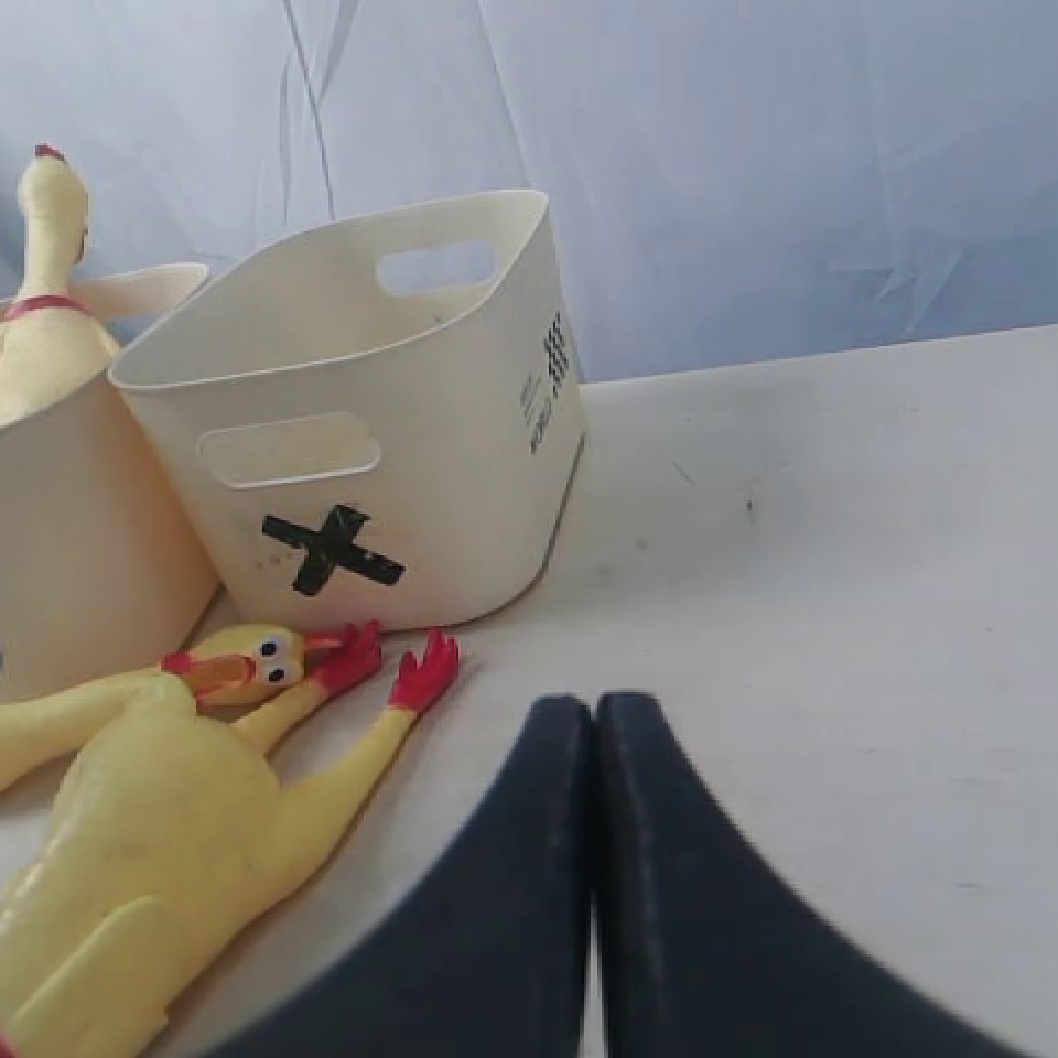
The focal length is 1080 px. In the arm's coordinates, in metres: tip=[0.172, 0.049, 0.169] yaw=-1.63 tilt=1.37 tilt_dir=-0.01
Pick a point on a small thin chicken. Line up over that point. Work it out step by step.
Small thin chicken: at (71, 715)
Where the gripper would land: below the picture
Offset right in the picture ≈ -0.257 m
Offset up in the picture ≈ 0.247 m
Picture right, in the arm's axes = (cos(yaw), sin(yaw)) = (cos(-1.63), sin(-1.63)) = (-0.059, -0.998)
Picture up, in the arm's axes = (-sin(yaw), cos(yaw)) = (0.998, -0.059)
Move = offset right × picture right + offset up × picture up = -0.257 × (-0.059, -0.998) + 0.247 × (0.998, -0.059) = (0.262, 0.242) m
New position = tip + move = (0.172, 0.049) + (0.262, 0.242) = (0.434, 0.291) m
Distance to move = √(0.262² + 0.242²) = 0.357 m
Lined up before moving (within 0.02 m)? 0.357 ≥ 0.02, so no
